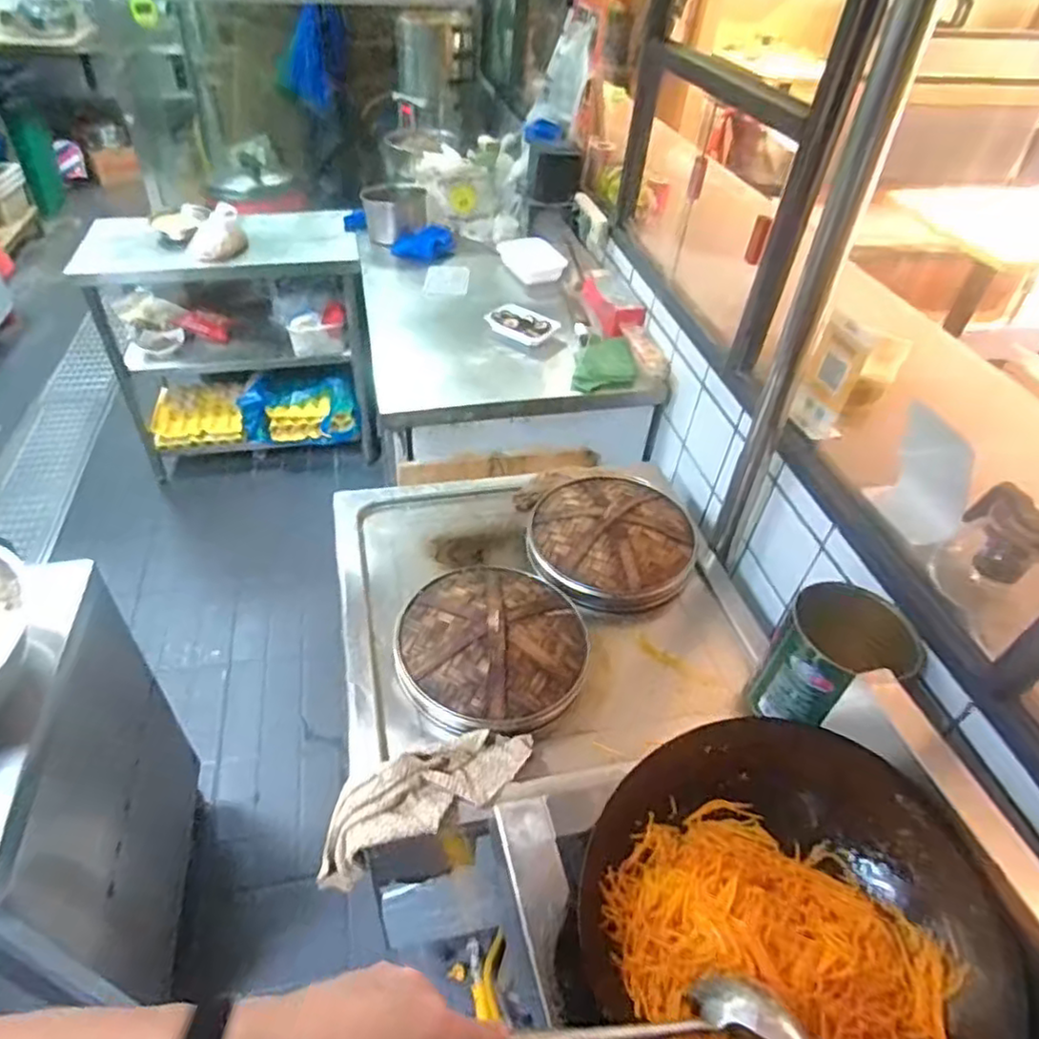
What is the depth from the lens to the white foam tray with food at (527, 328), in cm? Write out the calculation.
Opposite edges: (490, 311), (551, 338)
Actual size across the view ≈ 15.3 cm
Apparent size = √((551 - 490)² + (338 - 311)²) = 67 px
Focal length ≈ 670 px
Distance from the camera = focal length × actual size / apparent size = 670 × 15.3 / 67 = 153.0 cm
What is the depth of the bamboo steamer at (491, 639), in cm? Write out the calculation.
Opposite edges: (393, 648), (589, 648)
Actual size across the view ≈ 28.4 cm
Apparent size = 589 - 393 = 196 px
Distance from the camera = focal length × actual size / apparent size = 670 × 28.4 / 196 = 97.1 cm
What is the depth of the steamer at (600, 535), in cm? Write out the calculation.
Opposite edges: (525, 542), (696, 542)
Actual size across the view ≈ 29.1 cm
Apparent size = 696 - 525 = 171 px
Distance from the camera = focal length × actual size / apparent size = 670 × 29.1 / 171 = 114.0 cm
